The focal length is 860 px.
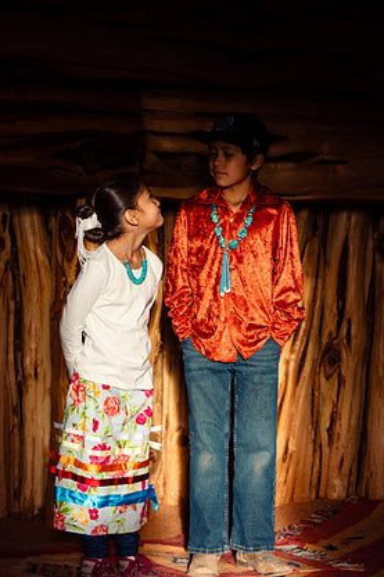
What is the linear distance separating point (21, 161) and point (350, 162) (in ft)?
5.66

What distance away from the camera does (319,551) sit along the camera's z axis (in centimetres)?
434

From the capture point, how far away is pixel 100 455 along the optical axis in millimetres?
3833

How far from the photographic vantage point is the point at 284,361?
4.90 meters

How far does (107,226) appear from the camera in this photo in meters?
3.84

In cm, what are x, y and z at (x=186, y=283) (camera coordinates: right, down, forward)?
(-3, -2, 409)

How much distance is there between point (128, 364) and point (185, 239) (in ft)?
2.23

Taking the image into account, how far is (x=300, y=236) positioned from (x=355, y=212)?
36 cm

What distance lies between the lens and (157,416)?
477 cm

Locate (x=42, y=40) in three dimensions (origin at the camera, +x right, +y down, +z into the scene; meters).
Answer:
(-0.73, -1.21, 4.13)

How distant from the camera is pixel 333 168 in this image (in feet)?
15.0

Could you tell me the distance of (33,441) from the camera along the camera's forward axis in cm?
464

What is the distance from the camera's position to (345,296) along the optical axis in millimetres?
4974

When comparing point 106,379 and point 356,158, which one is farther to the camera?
point 356,158

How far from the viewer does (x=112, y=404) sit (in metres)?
3.85

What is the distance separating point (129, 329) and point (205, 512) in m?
0.95

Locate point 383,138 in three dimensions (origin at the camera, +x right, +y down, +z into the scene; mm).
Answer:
(1025, -807, 4601)

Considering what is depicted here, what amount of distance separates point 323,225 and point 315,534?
1.70 m

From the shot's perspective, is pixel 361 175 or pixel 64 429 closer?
pixel 64 429

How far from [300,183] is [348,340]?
1023mm
